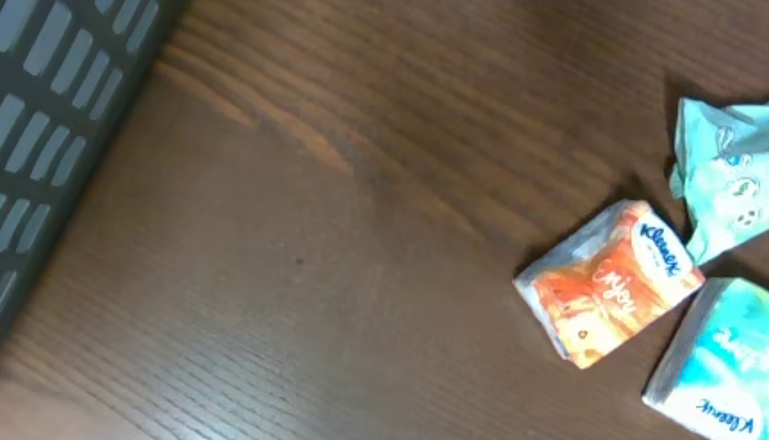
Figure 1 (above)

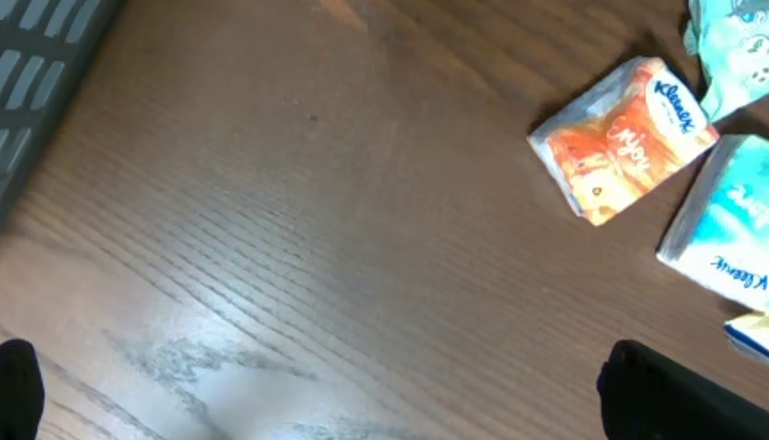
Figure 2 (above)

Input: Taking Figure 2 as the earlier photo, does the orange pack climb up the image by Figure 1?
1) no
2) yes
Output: 1)
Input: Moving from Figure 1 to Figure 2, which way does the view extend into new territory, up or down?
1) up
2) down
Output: 2)
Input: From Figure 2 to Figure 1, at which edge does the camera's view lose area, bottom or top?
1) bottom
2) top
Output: 1)
